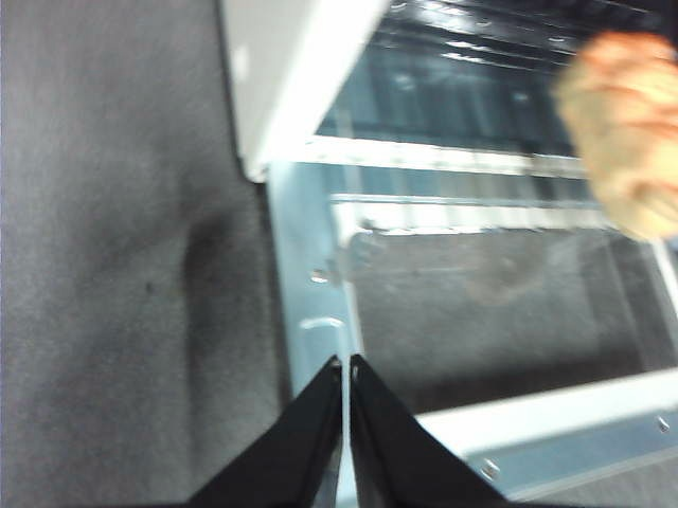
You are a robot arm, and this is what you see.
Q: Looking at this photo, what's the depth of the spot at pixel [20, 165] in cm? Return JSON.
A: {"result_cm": 22.5}
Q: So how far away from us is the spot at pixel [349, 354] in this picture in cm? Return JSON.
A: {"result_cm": 21.0}
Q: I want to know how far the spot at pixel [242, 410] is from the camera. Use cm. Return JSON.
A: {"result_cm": 22.5}
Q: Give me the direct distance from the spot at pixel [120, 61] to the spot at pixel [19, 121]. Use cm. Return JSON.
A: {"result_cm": 6.2}
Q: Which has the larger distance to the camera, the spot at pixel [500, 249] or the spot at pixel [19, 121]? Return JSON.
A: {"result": "spot at pixel [500, 249]"}
